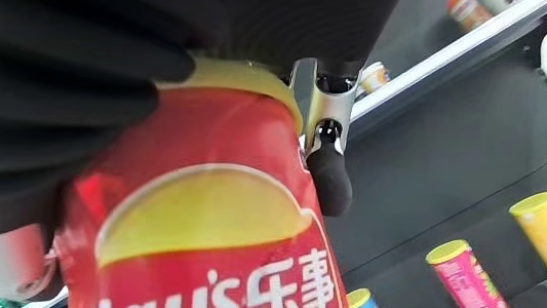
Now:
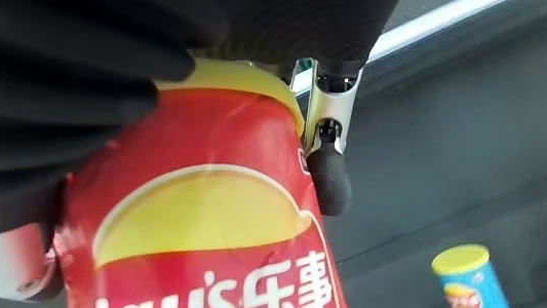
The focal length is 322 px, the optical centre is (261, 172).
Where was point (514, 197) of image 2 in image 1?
[429, 243]
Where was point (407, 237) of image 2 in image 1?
[354, 279]
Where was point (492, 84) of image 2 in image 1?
[393, 161]
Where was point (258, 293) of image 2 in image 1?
moved
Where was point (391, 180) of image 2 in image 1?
[334, 235]
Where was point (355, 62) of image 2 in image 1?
on the gripper
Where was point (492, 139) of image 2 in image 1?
[401, 200]
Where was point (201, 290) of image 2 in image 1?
moved
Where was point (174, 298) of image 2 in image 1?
moved
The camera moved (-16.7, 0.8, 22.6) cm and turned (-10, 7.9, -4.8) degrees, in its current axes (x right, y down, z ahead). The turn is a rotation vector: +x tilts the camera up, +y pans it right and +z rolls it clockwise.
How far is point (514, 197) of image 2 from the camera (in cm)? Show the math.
Match in image 1: (429, 243)
Lens distortion: small
Without the rotation = (429, 243) rotated by (10, -7.9, 4.8) degrees = (369, 194)
Disparity in x = 369 - 514 = -145 px
Pixels from centre = 369 - 261 = 108 px
Depth = (focal length * move right - pixels from centre * move ahead) / disparity = (322 * (-16.7) - 108 * 22.6) / (-145) = (-5377.4 - 2440.8) / (-145) = -7818.2 / (-145) = 53.9 cm
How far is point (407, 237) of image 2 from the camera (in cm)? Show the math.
Match in image 1: (354, 279)
Lens distortion: small
Without the rotation = (354, 279) rotated by (10, -7.9, 4.8) degrees = (298, 222)
Disparity in x = 298 - 407 = -109 px
Pixels from centre = 298 - 261 = 37 px
Depth = (focal length * move right - pixels from centre * move ahead) / disparity = (322 * (-16.7) - 37 * 22.6) / (-109) = (-5377.4 - 836.2) / (-109) = -6213.6 / (-109) = 57.0 cm
